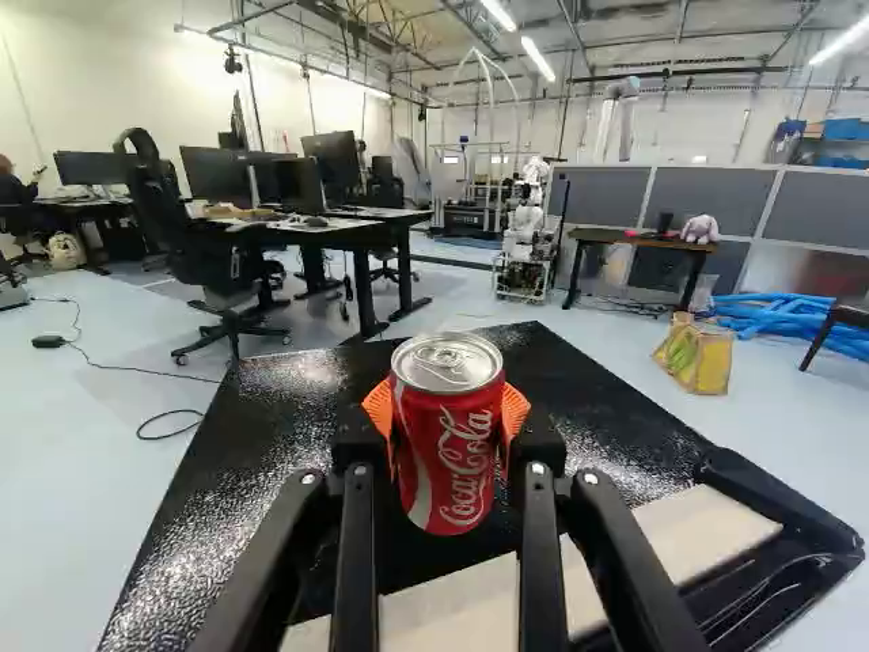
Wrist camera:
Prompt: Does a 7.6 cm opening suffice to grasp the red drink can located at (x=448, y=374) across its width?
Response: Yes

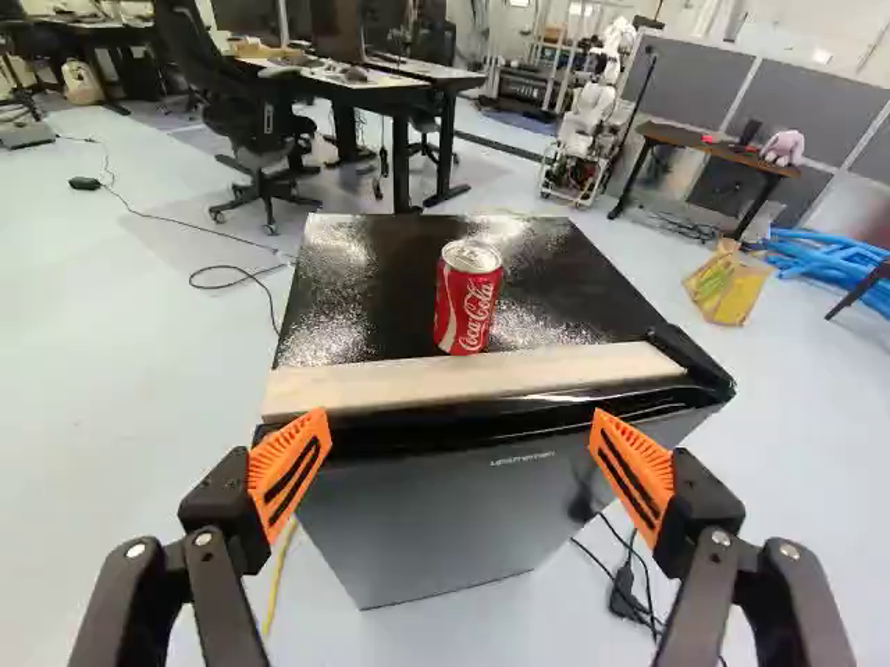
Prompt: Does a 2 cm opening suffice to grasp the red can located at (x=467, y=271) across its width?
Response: No

